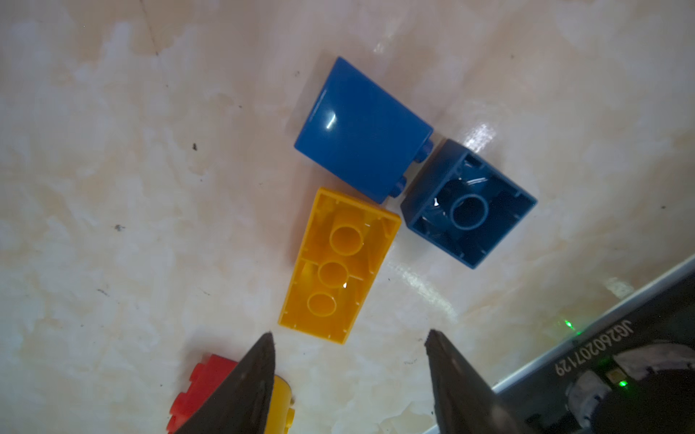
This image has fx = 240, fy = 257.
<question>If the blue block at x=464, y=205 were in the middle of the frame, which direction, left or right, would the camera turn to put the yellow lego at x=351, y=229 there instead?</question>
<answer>Left.</answer>
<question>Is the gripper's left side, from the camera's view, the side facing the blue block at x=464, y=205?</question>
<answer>No.</answer>
